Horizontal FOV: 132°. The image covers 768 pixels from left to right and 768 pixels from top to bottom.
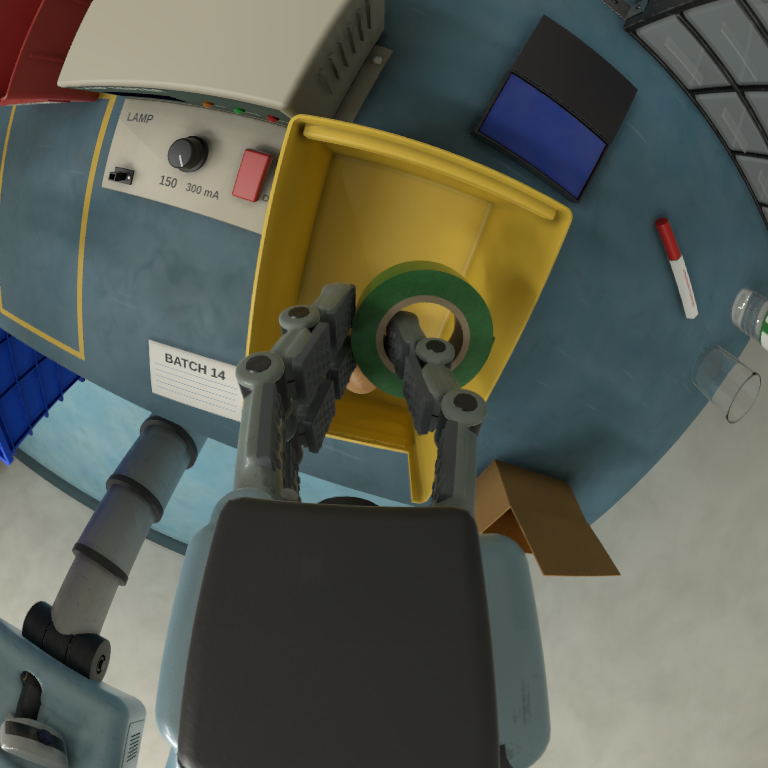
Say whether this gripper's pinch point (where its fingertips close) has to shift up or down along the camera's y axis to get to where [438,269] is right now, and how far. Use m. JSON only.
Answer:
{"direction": "up", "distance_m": 0.025}

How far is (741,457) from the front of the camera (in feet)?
2.163

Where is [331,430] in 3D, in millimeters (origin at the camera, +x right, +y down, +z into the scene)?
(-47, 42, 293)

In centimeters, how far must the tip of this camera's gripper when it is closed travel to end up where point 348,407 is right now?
19.2

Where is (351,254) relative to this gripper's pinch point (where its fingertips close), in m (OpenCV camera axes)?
(-0.022, -0.089, 0.123)

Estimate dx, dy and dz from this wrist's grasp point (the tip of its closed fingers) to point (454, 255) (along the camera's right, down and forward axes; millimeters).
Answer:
(67, -90, 124)

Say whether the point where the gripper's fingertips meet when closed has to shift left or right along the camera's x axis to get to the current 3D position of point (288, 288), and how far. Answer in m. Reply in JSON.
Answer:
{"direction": "left", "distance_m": 0.066}

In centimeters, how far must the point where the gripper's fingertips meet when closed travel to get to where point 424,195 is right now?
16.9

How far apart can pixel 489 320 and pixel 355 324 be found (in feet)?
0.187

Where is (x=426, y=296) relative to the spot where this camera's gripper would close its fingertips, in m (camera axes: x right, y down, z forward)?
(0.023, -0.015, -0.014)

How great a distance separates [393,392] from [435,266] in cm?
6.0

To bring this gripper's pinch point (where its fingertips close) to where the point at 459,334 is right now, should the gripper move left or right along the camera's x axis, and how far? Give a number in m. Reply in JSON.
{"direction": "right", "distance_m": 0.040}

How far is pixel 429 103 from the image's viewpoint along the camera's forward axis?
0.655ft

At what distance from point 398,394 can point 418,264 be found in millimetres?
60

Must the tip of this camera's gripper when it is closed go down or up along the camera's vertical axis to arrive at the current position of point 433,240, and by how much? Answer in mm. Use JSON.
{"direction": "up", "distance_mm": 101}

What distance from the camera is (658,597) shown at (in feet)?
2.469

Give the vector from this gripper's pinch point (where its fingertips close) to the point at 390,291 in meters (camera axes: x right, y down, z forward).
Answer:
(0.008, -0.016, -0.015)

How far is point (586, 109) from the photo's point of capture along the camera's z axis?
17.5 centimetres

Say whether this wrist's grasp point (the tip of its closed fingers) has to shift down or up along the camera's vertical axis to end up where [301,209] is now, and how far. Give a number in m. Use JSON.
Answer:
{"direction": "up", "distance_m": 0.095}

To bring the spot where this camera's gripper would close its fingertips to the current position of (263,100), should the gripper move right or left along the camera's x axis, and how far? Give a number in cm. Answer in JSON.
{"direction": "left", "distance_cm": 5.5}
